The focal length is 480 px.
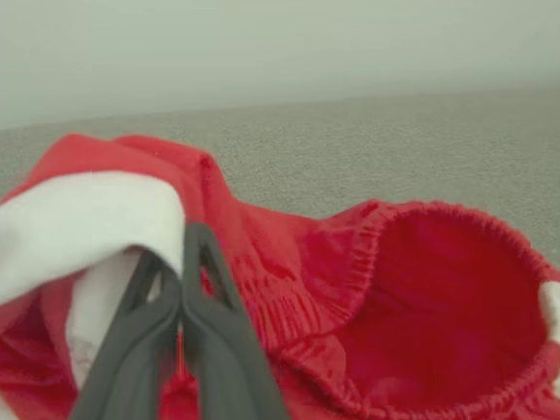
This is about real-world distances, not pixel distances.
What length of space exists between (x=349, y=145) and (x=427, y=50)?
301 millimetres

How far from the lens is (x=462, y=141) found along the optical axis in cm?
32.0

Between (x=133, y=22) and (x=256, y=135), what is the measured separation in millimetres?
204

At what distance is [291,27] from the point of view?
0.462 m

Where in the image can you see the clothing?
(409,344)

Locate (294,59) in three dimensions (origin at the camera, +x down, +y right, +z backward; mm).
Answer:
(-146, 12, -492)

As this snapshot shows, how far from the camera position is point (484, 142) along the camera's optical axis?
0.325m

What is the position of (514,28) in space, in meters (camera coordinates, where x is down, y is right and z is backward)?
(-0.181, 0.228, -0.555)

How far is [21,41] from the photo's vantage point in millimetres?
373

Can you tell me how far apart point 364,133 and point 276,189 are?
0.077 meters

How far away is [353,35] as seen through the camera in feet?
1.614

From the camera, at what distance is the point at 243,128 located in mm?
277

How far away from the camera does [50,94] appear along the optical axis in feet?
1.386

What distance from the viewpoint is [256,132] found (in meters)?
0.276
